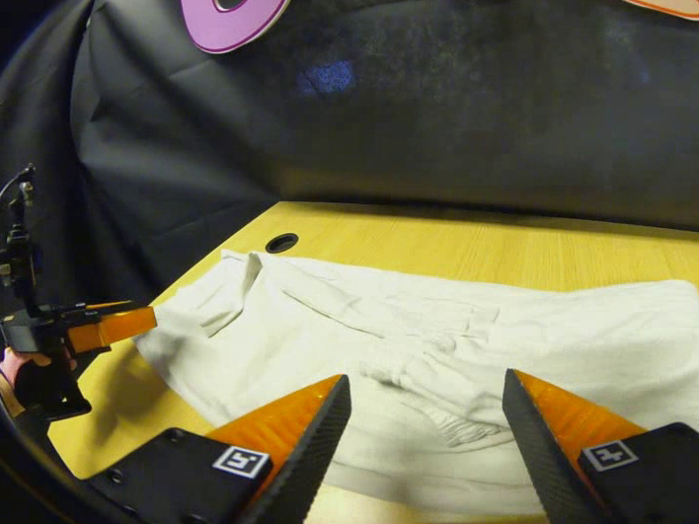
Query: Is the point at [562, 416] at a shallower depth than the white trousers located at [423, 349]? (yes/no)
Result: Yes
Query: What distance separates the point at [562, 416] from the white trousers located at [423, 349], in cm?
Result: They're about 13.8 centimeters apart.
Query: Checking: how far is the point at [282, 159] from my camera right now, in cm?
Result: Approximately 44.3 centimeters.
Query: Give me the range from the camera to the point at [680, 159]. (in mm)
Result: Roughly 175 millimeters.
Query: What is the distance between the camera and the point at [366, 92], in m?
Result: Depth: 0.308 meters.
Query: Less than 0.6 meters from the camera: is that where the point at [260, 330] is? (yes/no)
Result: Yes
